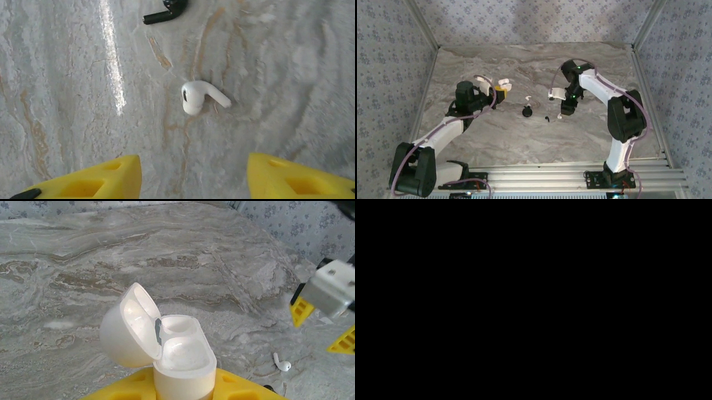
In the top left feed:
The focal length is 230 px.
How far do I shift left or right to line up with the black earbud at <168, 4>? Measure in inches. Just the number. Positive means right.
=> -0.5
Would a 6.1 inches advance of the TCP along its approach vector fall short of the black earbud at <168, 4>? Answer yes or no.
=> No
